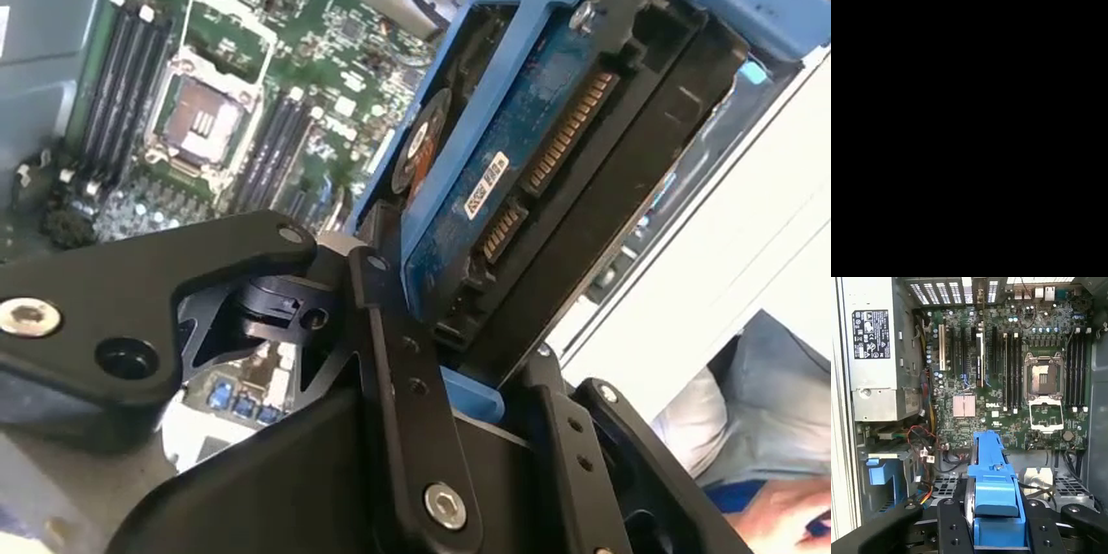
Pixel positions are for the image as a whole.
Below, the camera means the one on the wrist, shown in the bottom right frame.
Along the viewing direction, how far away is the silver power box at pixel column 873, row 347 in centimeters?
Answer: 31.1
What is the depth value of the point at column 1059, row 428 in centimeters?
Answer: 43.3
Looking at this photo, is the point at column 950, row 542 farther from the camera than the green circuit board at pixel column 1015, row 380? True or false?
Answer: false
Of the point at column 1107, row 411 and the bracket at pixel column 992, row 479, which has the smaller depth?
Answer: bracket at pixel column 992, row 479
